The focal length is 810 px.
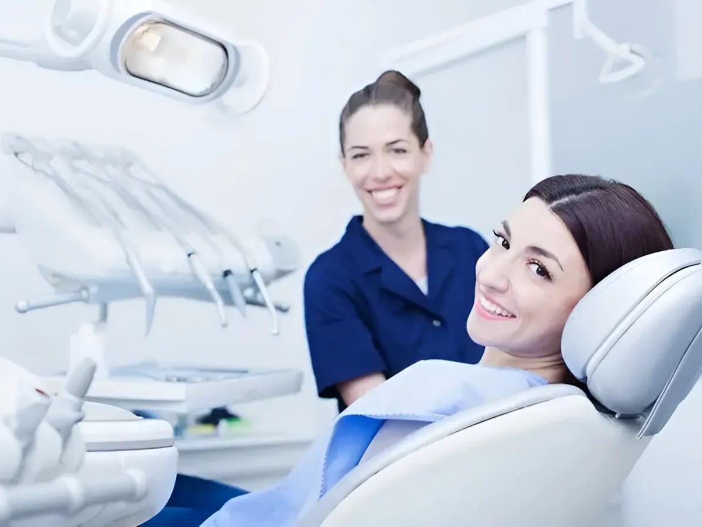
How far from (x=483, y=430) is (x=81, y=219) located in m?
0.99

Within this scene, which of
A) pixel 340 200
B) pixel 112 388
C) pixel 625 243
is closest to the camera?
pixel 625 243

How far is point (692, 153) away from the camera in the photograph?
5.04 feet

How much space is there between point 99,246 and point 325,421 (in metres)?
0.56

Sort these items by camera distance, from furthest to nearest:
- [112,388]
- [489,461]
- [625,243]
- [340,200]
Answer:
[340,200], [112,388], [625,243], [489,461]

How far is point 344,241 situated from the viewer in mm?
1668

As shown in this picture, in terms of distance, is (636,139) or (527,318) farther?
(636,139)

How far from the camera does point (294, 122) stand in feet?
5.52

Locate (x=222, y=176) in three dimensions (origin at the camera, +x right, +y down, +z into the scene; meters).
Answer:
(-0.25, -0.17, 1.61)

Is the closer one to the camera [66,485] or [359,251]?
[66,485]

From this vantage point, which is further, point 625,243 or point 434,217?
point 434,217

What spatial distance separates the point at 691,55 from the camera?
1.55 meters

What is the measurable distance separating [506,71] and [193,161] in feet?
2.21

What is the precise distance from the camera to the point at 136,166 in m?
1.54

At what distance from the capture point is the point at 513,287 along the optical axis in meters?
0.96

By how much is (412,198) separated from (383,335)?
30cm

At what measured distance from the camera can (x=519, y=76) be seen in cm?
170

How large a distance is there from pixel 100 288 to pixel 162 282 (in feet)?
0.37

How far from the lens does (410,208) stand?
5.52 feet

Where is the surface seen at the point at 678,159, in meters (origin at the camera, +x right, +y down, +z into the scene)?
(0.62, -0.20, 1.55)

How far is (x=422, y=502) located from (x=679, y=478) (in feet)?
2.88

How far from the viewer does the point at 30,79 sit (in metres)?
1.47

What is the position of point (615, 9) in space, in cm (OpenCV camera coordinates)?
(53, -50, 162)
